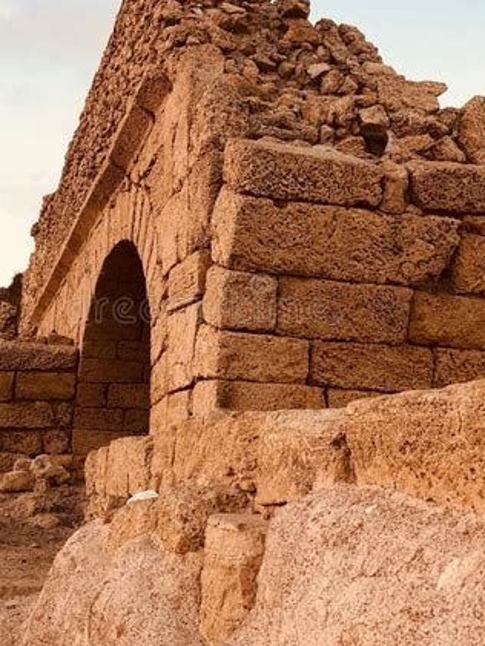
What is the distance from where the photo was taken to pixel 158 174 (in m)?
5.88

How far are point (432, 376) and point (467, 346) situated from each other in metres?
0.26

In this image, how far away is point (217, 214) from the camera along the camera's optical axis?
456 cm

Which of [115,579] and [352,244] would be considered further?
[352,244]

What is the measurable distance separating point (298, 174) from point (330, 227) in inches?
13.3

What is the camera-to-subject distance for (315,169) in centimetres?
449

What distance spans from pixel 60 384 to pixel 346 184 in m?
5.42

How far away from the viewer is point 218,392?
4383 millimetres

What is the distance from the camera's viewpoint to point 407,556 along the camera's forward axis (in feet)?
4.97

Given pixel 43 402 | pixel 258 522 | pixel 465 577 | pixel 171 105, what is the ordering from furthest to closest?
pixel 43 402 > pixel 171 105 > pixel 258 522 > pixel 465 577

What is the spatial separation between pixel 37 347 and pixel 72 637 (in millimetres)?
6708

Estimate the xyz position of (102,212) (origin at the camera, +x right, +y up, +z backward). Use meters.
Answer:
(-1.38, 1.08, -8.25)

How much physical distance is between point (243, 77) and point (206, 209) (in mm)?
1313

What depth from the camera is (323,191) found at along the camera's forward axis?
453cm

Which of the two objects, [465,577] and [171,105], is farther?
[171,105]

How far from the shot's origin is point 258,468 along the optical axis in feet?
8.25

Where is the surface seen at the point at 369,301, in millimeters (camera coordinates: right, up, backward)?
(686, 118, -4652)

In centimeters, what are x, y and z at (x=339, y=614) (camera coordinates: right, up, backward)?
(18, -54, -160)

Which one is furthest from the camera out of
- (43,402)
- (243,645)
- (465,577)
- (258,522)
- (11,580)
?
(43,402)

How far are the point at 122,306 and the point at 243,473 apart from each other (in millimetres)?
6811

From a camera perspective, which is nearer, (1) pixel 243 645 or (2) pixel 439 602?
(2) pixel 439 602

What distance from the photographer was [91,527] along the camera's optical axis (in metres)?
3.46

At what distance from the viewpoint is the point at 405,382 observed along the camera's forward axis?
4705 mm
